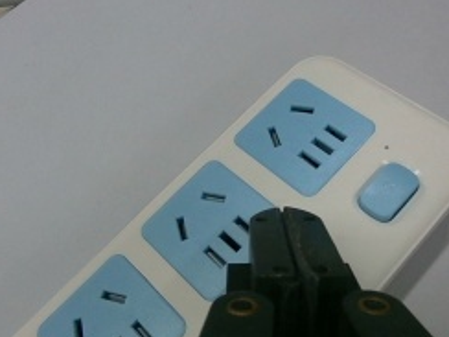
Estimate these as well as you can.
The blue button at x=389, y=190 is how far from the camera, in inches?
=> 4.7 inches
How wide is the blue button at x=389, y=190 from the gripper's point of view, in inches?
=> 0.5 inches
